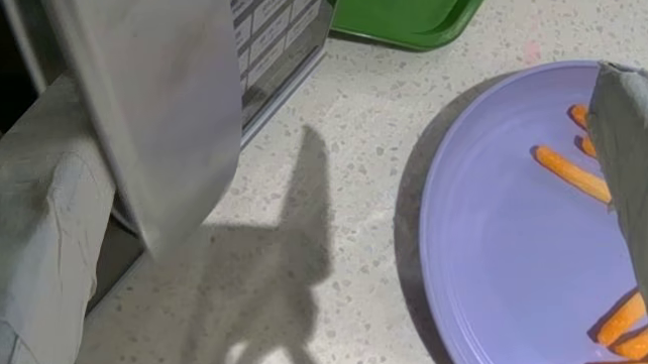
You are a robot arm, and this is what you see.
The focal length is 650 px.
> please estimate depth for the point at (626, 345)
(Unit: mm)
about 304 mm
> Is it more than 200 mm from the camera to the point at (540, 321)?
yes
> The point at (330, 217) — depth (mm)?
about 311 mm
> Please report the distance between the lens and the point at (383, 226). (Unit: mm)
about 313 mm
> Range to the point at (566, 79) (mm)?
about 327 mm
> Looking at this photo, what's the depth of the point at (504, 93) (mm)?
about 317 mm
